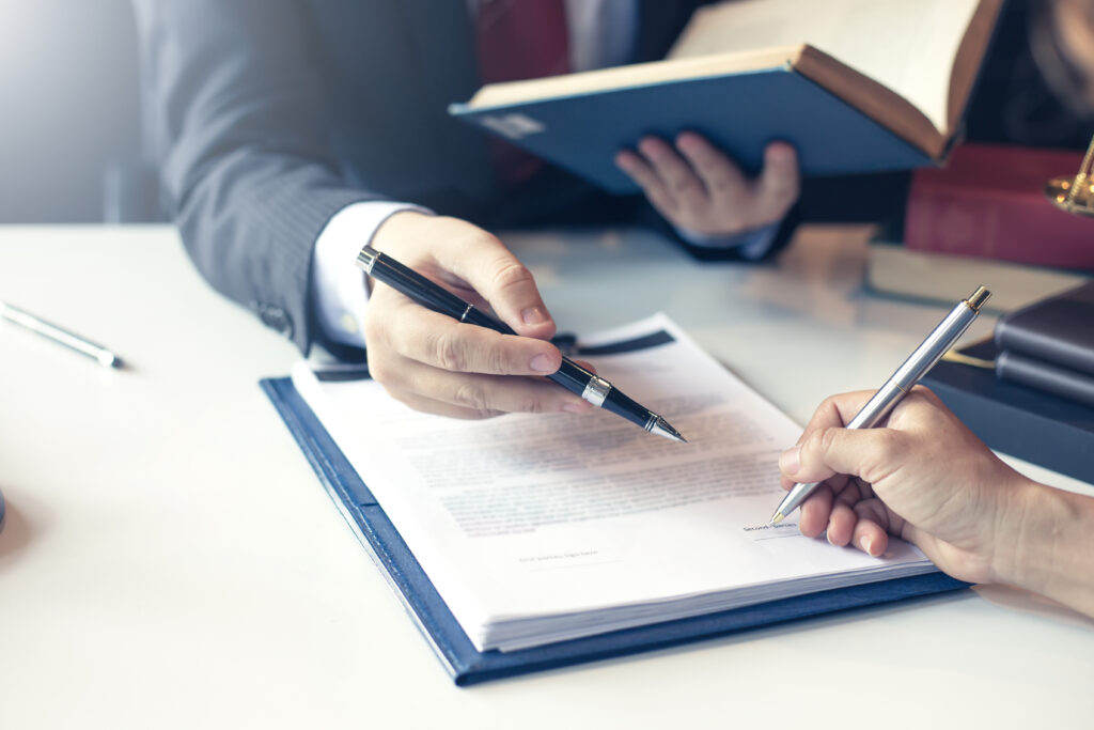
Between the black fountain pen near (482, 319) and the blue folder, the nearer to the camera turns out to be the blue folder.
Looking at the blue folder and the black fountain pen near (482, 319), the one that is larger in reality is the blue folder.
